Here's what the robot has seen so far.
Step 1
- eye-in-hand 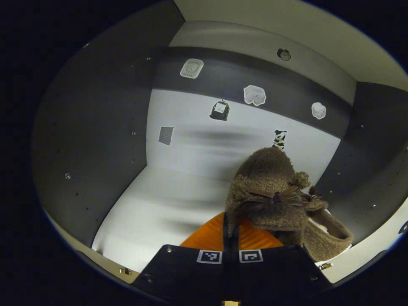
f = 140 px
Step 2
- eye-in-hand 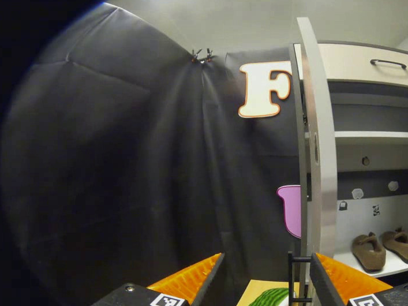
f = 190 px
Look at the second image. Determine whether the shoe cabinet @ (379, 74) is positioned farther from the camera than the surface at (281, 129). No.
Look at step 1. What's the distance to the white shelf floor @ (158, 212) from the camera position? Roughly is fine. ~205 millimeters.
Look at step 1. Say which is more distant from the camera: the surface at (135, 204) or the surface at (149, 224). The surface at (135, 204).
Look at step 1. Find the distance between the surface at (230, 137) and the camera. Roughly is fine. ~262 millimeters.
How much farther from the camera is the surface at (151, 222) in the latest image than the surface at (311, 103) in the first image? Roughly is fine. 289 millimeters.
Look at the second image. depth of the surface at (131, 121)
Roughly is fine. ~502 millimeters.
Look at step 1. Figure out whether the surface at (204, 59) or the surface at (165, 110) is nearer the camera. The surface at (204, 59).
